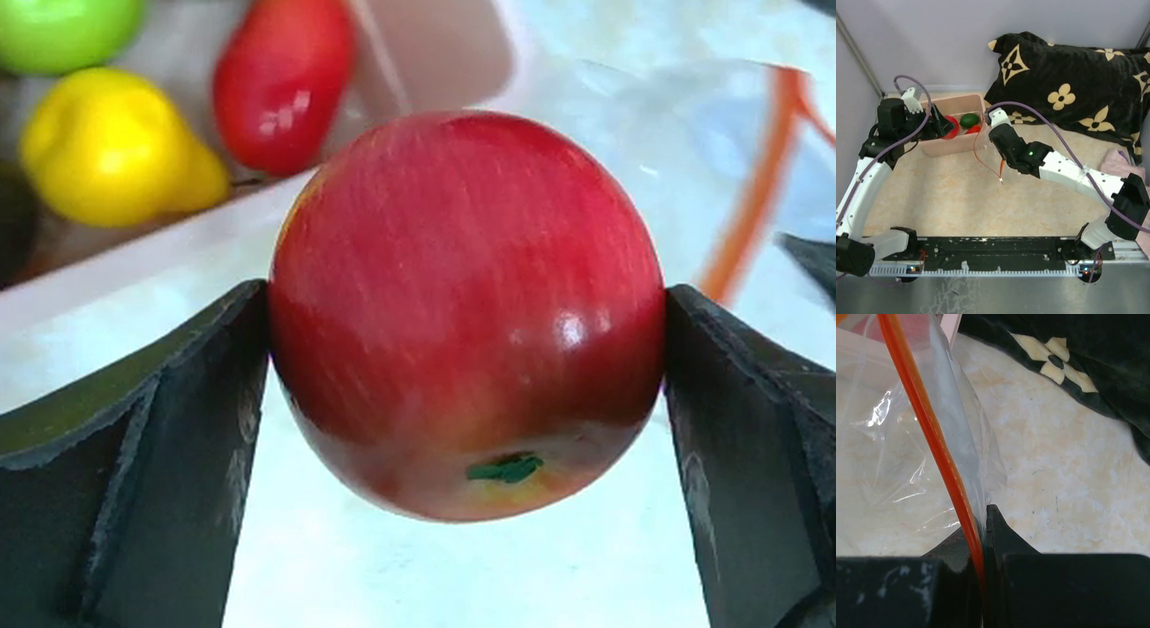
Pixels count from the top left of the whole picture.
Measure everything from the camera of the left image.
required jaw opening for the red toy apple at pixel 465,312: 7 centimeters
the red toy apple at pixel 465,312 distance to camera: 11 centimeters
